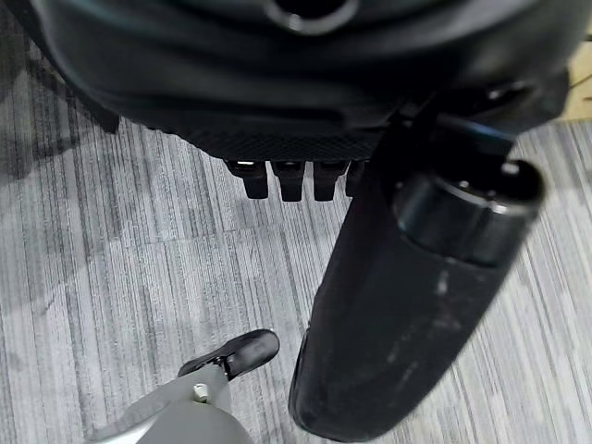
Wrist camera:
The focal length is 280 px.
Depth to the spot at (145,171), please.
62.5 cm
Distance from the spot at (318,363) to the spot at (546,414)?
98.0 cm
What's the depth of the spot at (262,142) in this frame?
7.6 cm
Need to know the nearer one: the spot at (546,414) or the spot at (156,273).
The spot at (156,273)
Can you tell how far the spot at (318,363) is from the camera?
7.3 cm
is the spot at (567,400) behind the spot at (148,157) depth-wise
Yes
